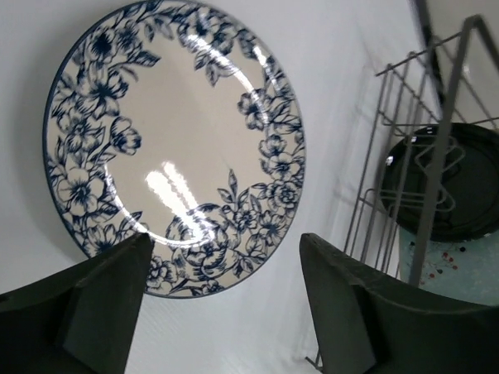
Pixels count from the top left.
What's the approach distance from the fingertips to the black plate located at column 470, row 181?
Approx. 6.6 in.
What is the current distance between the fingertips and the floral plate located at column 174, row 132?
Approx. 4.8 in.
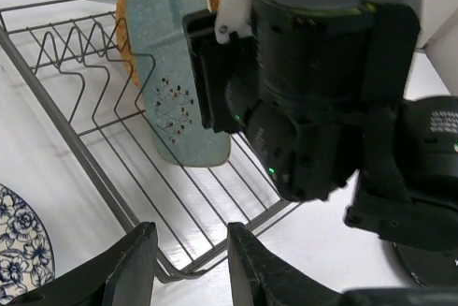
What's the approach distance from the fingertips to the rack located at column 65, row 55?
Approx. 14.1 in.
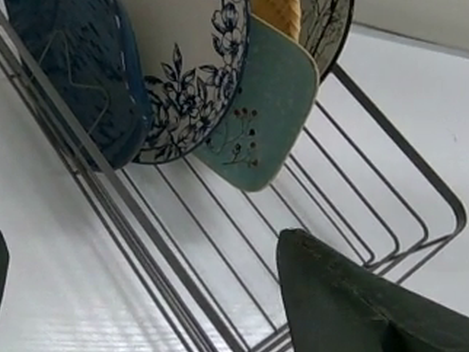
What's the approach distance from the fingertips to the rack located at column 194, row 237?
Approx. 7.2 in.
